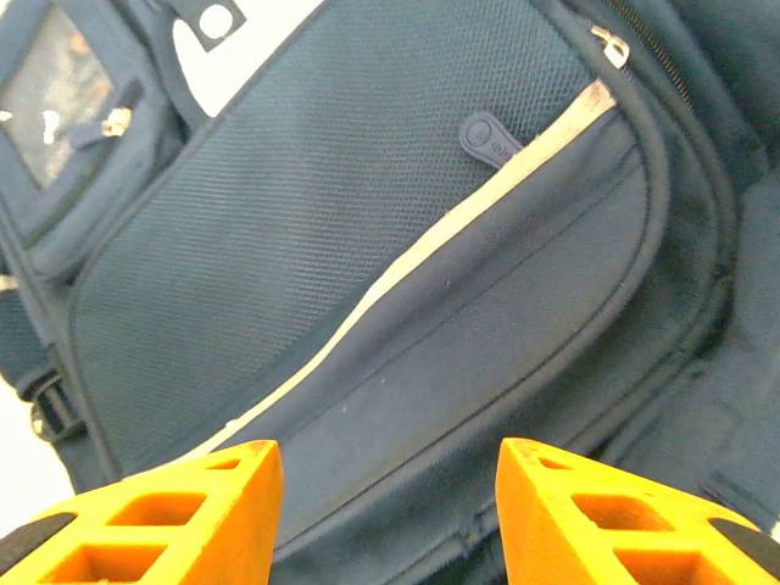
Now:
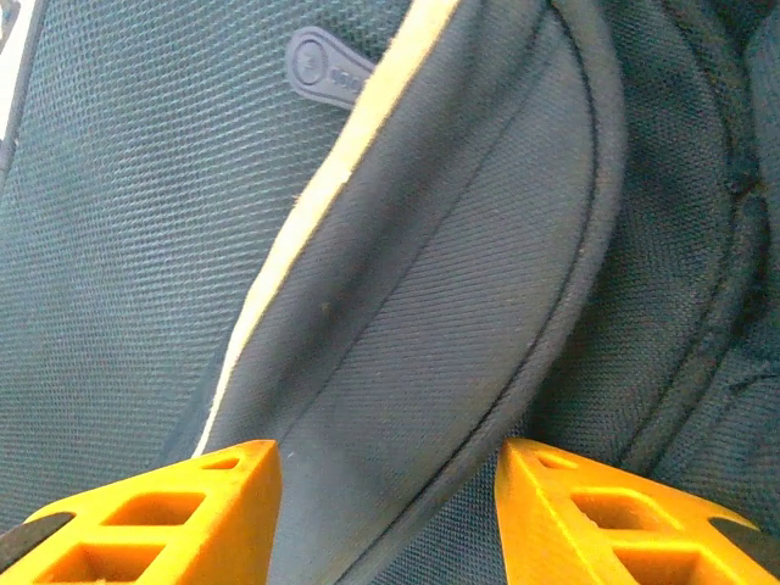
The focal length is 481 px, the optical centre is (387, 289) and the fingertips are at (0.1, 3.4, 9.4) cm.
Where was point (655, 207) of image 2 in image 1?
[668, 273]
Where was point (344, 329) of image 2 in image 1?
[451, 303]
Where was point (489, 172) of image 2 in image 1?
[577, 227]
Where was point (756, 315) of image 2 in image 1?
[713, 345]
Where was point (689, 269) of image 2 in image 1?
[678, 313]
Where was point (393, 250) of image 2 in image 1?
[501, 259]
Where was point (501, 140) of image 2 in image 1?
[589, 211]
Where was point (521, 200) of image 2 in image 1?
[592, 247]
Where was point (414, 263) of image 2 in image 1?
[512, 272]
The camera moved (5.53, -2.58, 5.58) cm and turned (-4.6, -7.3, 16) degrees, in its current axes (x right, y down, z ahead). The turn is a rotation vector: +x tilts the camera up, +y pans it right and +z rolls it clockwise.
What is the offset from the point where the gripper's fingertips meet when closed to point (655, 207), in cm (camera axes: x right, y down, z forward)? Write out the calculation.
Same point in image 1: (668, 273)
Lens distortion: small
Without the rotation = (668, 273) rotated by (4.6, 7.3, -16) degrees = (738, 137)
Shift in x = 738 - 655 = 83 px
Pixels from centre = 738 - 387 = 351 px
Depth = (focal length · move right - pixels from centre · move ahead) / shift = (481 · 5.53 - 351 · 5.58) / 83 = (2659.93 - 1958.58) / 83 = 701.35 / 83 = 8.5 cm
Right of the camera = (x - centre x) · depth / focal length = (655 - 387) · 8.5 / 481 = 4.7 cm
Down from the camera = (y - centre y) · depth / focal length = (207 - 289) · 8.5 / 481 = -1.4 cm
Offset = (right, down, depth) - fingertips = (4.7, -1.4, 8.5) - (0.1, 3.4, 9.4) = (4.6, -4.8, -0.9) cm
Would closing now pinch that exact spot? no
